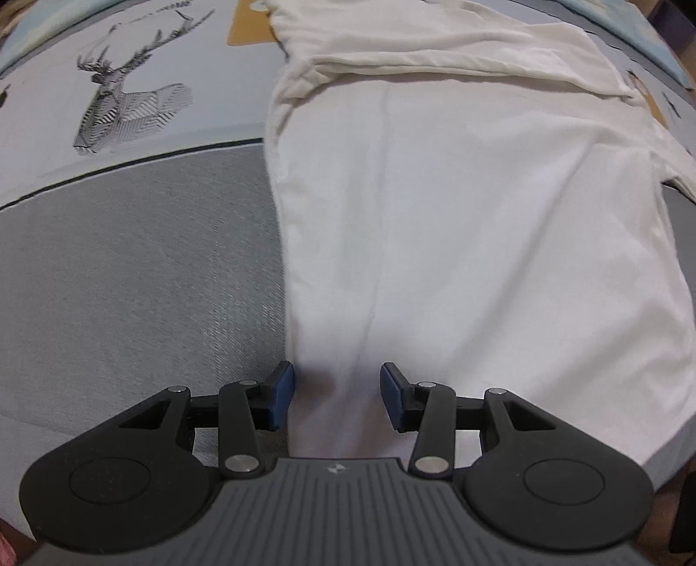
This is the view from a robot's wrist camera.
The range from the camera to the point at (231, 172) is 163 millimeters.
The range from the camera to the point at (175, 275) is 153 millimeters.
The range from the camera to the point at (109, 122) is 169 millimeters.
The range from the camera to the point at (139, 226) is 157 millimeters.
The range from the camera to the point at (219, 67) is 176 millimeters.
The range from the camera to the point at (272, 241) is 156 millimeters.
